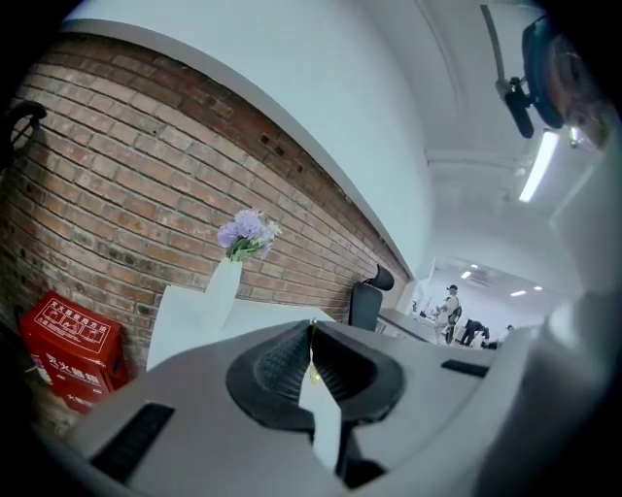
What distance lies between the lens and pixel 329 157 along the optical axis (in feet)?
1.77

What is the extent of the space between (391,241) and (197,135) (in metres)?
1.40

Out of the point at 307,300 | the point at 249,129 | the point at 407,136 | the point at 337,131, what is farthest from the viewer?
the point at 407,136

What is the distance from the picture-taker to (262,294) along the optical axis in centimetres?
65.3

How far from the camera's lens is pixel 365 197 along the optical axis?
0.74 metres

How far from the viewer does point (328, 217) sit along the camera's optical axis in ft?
2.63

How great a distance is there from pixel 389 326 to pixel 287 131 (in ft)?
6.11

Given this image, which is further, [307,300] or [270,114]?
[307,300]

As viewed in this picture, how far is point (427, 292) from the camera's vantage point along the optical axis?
3.53 m

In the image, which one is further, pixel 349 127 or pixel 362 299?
pixel 362 299

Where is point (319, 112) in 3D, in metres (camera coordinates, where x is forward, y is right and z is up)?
(0.440, 0.031, 0.522)

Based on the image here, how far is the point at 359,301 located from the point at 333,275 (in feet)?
1.02

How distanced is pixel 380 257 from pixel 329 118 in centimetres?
127.2

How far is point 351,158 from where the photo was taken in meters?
0.61

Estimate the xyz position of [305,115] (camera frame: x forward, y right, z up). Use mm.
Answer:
(413, -20, 474)

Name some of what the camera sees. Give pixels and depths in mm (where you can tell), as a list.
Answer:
- brick wall (118, 194)
- vase (225, 285): 315 mm

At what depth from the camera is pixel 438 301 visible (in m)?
3.27

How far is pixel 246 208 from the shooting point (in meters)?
0.52
